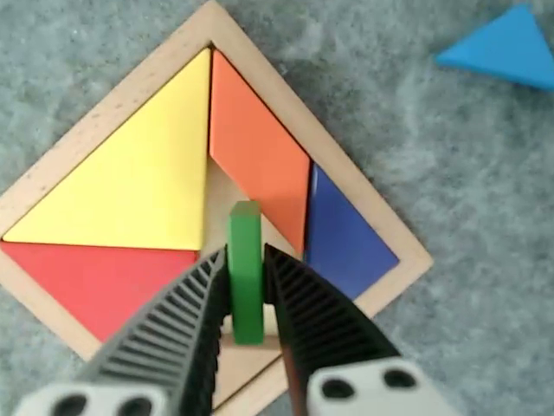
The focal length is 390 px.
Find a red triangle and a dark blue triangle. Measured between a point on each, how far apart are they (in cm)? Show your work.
Red triangle: at (96, 282), depth ~ 13.8 cm
Dark blue triangle: at (342, 234), depth ~ 14.2 cm
Difference in the image plane ~ 8.9 cm
Depth difference = 14.2 - 13.8 = 0.4 cm
Distance = sqrt(difference in the image plane**2 + depth difference**2) = sqrt(8.9**2 + 0.4**2) = 8.9 cm
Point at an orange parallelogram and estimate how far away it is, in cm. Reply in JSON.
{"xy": [260, 148], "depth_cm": 13.5}
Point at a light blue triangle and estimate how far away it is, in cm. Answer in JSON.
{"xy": [503, 48], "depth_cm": 13.9}
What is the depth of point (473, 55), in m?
0.14
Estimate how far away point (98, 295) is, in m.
0.14
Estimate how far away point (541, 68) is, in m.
0.14
